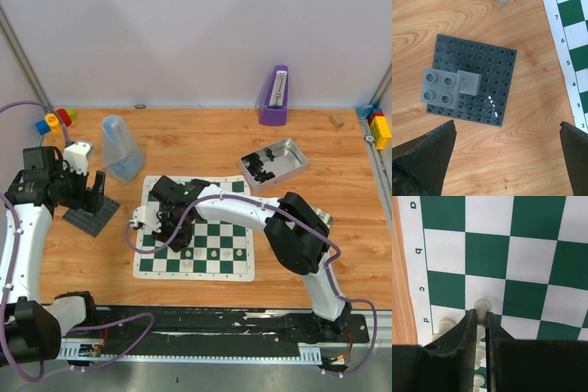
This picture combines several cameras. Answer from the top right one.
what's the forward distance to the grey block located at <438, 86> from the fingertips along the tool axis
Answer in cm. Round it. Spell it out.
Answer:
three centimetres
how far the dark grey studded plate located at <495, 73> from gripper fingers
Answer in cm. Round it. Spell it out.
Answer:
sixteen centimetres
